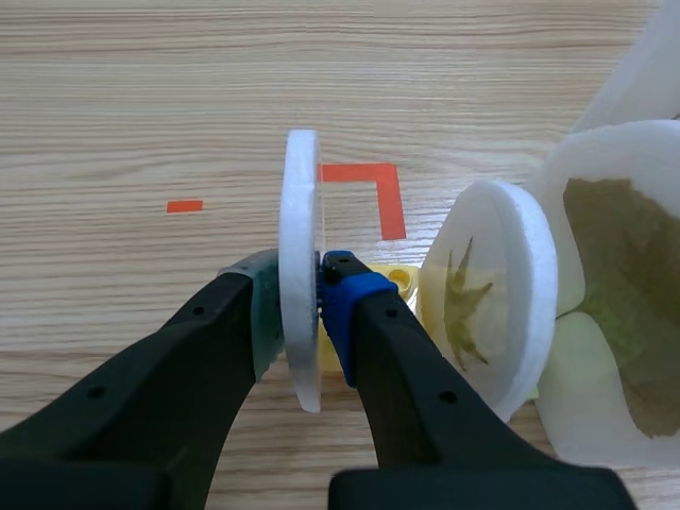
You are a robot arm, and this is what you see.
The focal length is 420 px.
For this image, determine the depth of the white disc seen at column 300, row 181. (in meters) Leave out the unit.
0.090
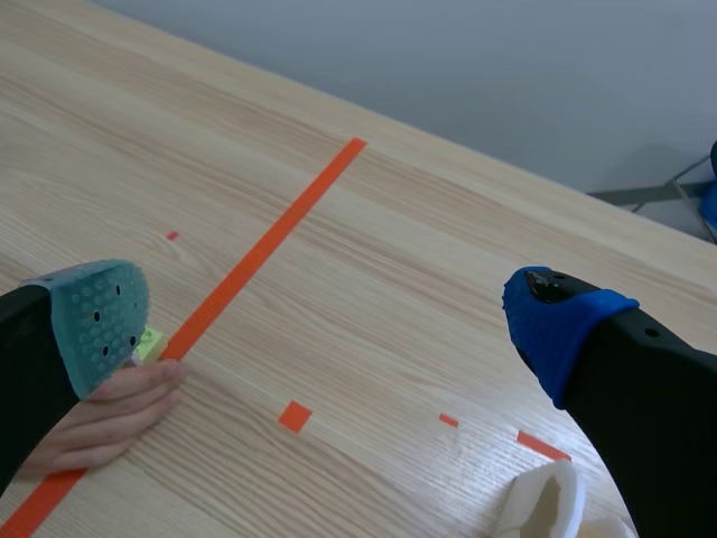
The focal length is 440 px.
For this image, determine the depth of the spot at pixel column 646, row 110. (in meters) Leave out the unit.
1.230
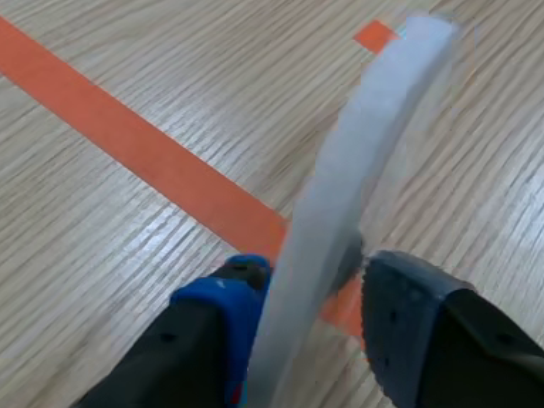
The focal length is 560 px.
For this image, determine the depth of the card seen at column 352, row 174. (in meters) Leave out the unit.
0.092
